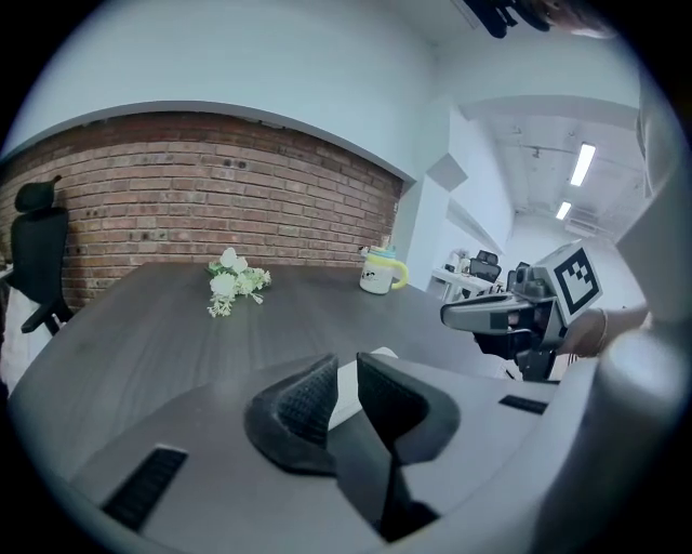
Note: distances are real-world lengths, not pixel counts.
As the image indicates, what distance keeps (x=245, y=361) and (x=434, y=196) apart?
54.57 inches

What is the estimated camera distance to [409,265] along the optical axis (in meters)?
1.159

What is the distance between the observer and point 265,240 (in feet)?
2.529

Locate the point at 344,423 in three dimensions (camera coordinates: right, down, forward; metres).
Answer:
(-0.003, 0.175, 0.154)

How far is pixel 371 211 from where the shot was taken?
3.475 feet

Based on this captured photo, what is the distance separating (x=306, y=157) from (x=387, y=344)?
0.914 meters

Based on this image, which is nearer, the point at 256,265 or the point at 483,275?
the point at 256,265

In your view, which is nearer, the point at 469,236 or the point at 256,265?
the point at 256,265

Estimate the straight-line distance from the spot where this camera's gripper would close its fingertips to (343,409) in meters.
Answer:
0.124

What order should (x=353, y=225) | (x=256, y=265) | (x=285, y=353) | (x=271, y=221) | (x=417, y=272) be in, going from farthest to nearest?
(x=417, y=272) > (x=353, y=225) > (x=271, y=221) > (x=256, y=265) > (x=285, y=353)

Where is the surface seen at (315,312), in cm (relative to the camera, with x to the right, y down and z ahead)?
(-8.0, 9.1, 39.8)

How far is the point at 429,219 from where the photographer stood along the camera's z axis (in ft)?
3.668

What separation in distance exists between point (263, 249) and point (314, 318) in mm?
590

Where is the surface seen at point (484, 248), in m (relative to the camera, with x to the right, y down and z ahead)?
(2.814, -0.566, 2.738)

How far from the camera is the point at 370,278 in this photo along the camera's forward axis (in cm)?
58.8

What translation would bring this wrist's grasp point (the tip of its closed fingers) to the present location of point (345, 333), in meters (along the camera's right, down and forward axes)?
(-0.012, 0.070, 0.227)

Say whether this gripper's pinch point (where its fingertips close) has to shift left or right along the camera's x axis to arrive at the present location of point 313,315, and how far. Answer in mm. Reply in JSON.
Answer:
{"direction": "left", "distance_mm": 90}

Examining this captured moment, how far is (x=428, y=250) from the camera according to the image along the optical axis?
122.6 cm

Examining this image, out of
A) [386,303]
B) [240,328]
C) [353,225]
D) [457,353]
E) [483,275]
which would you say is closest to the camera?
[240,328]

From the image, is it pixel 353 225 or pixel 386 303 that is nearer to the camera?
pixel 386 303

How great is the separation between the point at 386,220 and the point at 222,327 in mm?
1156

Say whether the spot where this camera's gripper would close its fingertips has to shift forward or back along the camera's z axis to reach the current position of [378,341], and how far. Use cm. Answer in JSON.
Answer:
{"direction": "forward", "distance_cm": 22.1}

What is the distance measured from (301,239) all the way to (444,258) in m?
1.755

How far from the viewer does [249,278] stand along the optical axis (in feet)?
1.278

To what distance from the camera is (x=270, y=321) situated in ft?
1.048

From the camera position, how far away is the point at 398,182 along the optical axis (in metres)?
1.089

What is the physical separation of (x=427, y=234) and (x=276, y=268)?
108.3 centimetres
